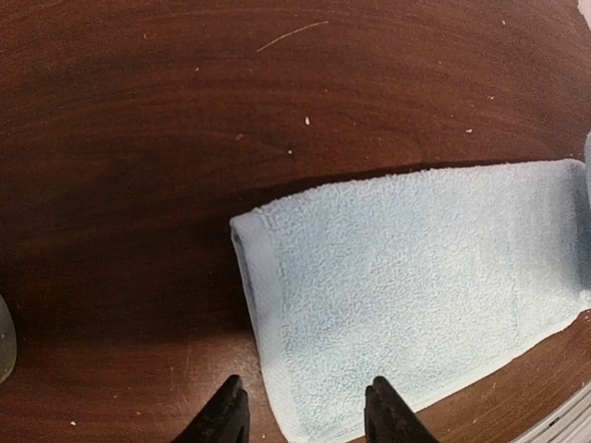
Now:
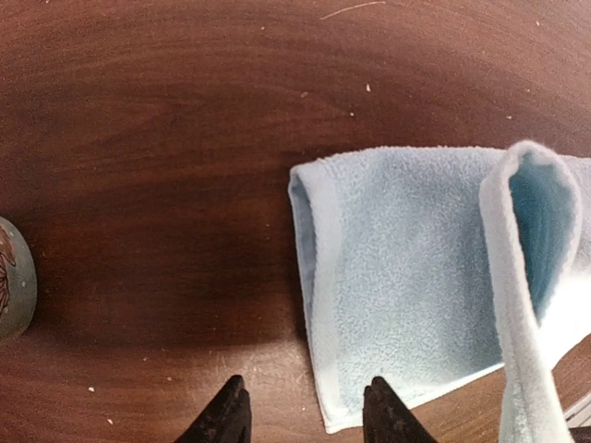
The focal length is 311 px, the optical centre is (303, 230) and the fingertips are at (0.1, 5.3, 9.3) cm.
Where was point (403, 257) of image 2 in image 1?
[353, 292]
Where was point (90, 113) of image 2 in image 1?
[42, 173]
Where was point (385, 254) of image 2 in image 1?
[333, 293]
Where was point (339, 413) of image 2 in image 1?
[300, 440]
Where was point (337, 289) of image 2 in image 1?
[283, 332]
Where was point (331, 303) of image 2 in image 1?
[278, 346]
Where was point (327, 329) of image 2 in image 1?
[277, 370]
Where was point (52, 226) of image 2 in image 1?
[21, 281]
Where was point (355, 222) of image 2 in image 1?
[295, 269]
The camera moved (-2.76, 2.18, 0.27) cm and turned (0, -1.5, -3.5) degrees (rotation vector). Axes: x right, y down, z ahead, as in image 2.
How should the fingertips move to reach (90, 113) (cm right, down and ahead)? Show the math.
Same point in image 1: (42, 173)
Lens distortion: too large to triangulate
Estimated depth ≈ 13.5 cm
Right of the camera ≈ -11.6 cm
Down from the camera ≈ -6.4 cm
From the fingertips = (right, down, depth) - fingertips = (-11.6, -6.4, 13.5) - (0.1, 5.3, 9.3) = (-11.7, -11.7, 4.2) cm
Between the fingers? no
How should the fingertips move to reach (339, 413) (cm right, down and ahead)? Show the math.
Same point in image 1: (300, 440)
Lens distortion: too large to triangulate
Estimated depth ≈ 15.2 cm
Right of the camera ≈ 2.0 cm
Down from the camera ≈ 10.1 cm
From the fingertips = (right, down, depth) - fingertips = (2.0, 10.1, 15.2) - (0.1, 5.3, 9.3) = (1.9, 4.8, 5.9) cm
Between the fingers? no
